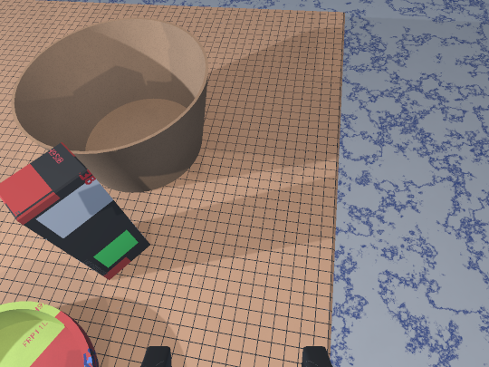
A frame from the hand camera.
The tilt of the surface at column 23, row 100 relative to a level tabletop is 78°.
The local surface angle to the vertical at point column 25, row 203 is 90°.
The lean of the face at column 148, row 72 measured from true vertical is 13°.
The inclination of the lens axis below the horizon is 57°.
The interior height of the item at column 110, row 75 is 6.8cm.
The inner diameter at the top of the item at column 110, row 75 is 13.7cm.
